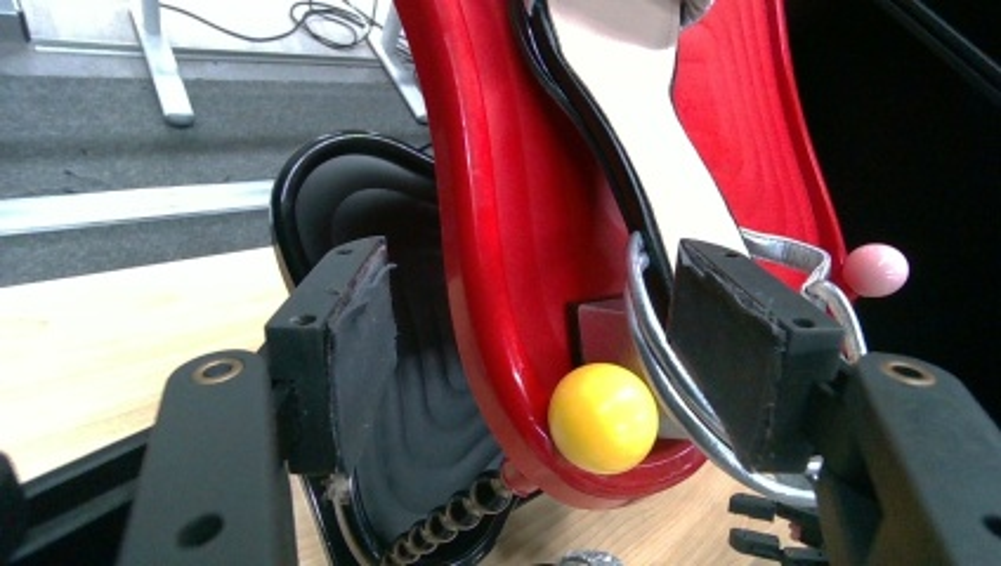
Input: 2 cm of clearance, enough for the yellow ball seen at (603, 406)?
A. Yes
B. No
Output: B. No
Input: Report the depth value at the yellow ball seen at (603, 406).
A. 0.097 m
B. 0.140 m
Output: B. 0.140 m
